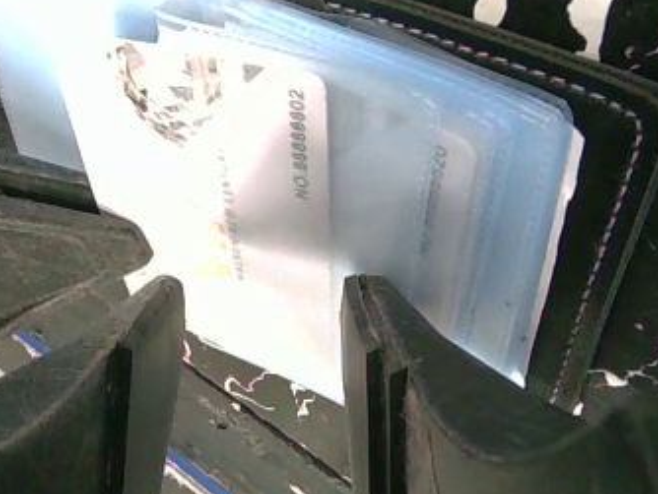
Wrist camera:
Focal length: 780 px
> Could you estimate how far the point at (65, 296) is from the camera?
175 millimeters
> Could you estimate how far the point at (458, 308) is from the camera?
138 millimeters
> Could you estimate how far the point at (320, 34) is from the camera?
124 millimeters
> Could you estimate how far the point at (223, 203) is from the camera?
155 millimeters
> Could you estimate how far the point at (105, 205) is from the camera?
172 millimeters
